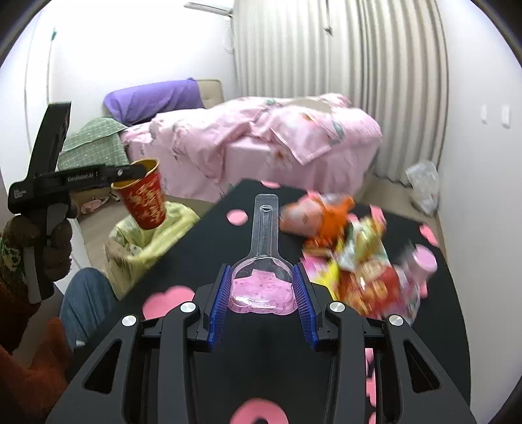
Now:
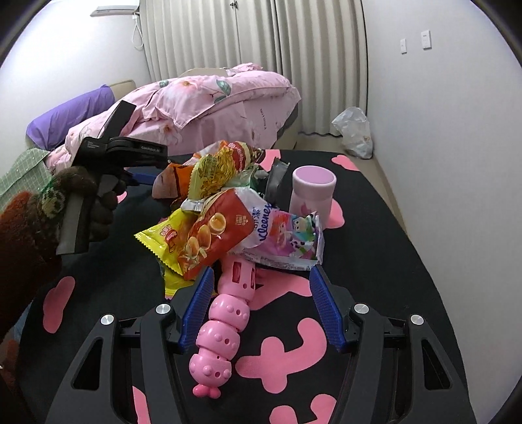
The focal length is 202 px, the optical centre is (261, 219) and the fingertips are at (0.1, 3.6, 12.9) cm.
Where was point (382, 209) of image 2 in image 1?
[449, 282]
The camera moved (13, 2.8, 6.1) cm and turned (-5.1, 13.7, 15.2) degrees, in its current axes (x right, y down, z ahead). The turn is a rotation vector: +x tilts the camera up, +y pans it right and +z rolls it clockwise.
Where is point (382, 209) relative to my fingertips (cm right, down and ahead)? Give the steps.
In image 1: (449, 282)
Lens distortion: too large to triangulate
Depth by eye ≈ 27.3 cm
Right of the camera ≈ 18.8 cm
Down from the camera ≈ -1.6 cm
From the fingertips = (right, down, depth) - fingertips = (18.8, -1.6, 27.3) - (0.1, 3.6, 12.9) = (18.7, -5.2, 14.4) cm
Is that point where the fingertips would close? no
